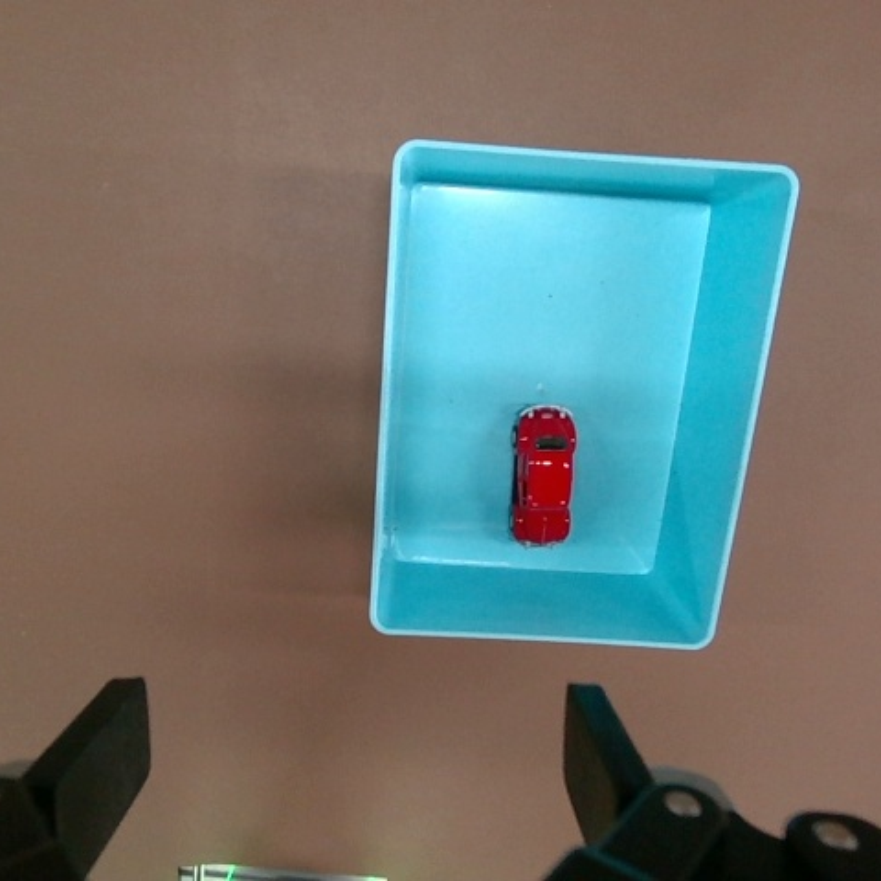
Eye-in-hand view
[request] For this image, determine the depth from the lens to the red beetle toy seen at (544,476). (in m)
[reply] 0.527
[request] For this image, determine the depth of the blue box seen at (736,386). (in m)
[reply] 0.474
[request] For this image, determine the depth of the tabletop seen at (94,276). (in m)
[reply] 0.534
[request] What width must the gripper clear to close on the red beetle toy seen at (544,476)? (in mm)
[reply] 43
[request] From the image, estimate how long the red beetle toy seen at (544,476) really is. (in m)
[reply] 0.108
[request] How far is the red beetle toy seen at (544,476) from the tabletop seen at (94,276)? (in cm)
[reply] 37.0
